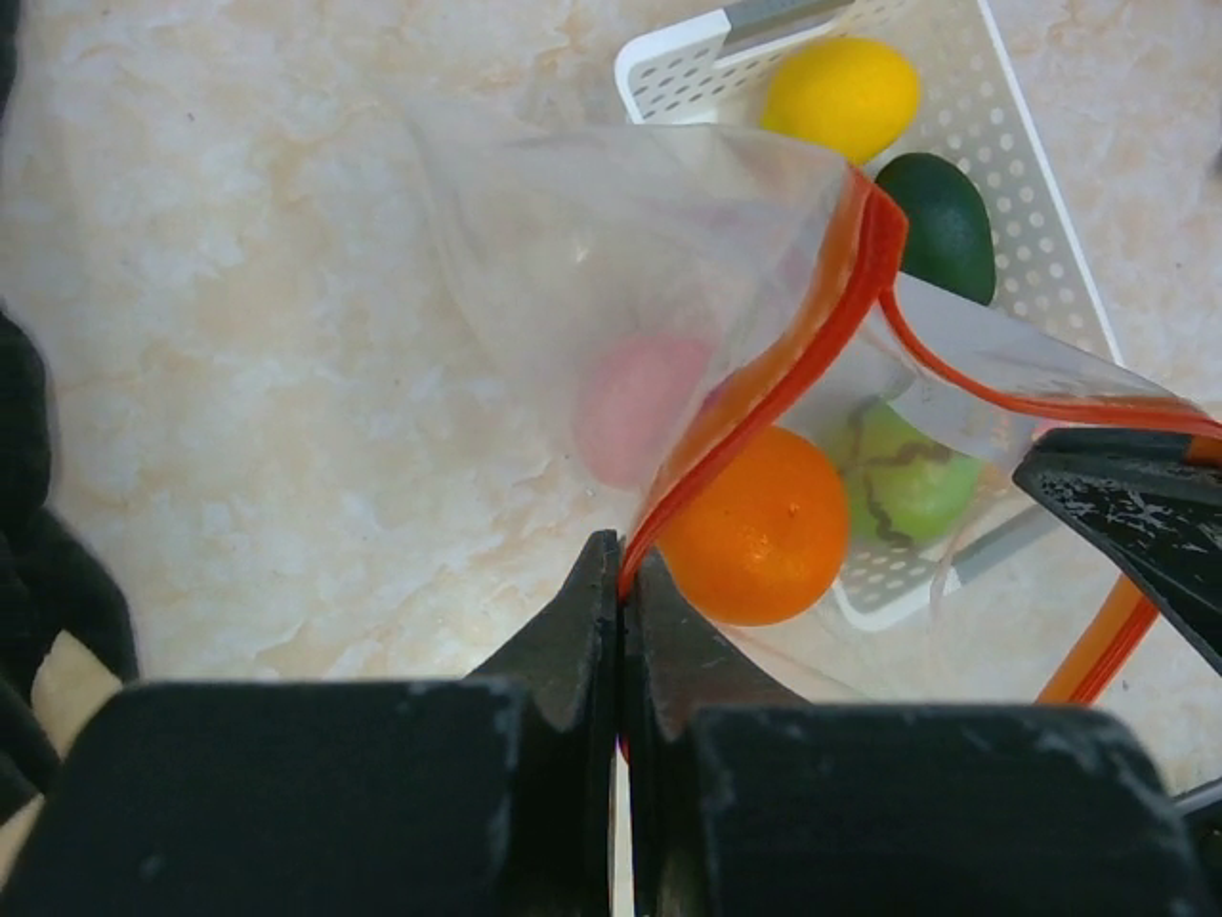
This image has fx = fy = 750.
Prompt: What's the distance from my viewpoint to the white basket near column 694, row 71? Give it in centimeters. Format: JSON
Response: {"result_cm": 36.7}

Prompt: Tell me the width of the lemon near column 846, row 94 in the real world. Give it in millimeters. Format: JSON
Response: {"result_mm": 77}

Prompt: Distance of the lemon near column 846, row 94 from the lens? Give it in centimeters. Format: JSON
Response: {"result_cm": 38.0}

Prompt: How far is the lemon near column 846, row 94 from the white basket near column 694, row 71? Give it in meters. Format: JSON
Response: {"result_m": 0.081}

